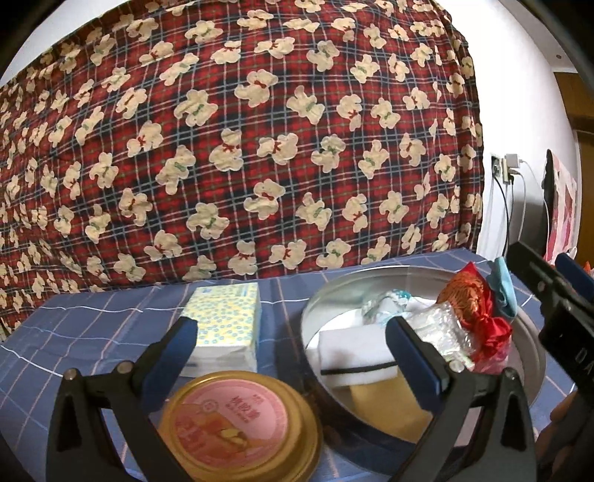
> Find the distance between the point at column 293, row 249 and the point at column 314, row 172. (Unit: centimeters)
~15.7 cm
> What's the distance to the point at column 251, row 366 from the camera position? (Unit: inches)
8.0 in or so.
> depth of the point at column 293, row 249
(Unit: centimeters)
Its depth is about 45.5 cm.
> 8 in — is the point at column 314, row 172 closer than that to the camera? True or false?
false
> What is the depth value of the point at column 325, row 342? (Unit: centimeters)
The camera is 16.9 cm from the point at column 325, row 342.
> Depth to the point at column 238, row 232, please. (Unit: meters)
I'd say 0.411 m.
